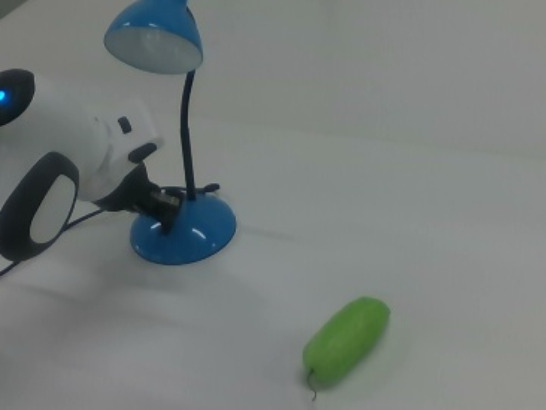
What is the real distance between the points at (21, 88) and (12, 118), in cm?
3.1
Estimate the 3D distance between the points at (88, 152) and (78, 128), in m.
0.036
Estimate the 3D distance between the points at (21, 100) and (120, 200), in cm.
20.8
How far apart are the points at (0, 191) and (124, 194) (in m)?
0.186
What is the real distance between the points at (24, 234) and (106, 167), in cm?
13.1
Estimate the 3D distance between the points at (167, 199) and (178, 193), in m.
0.014
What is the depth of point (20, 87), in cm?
84.6
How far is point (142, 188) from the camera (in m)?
1.020
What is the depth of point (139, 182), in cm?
101.2
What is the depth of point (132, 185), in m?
1.003
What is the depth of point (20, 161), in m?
0.847
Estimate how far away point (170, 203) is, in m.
1.049
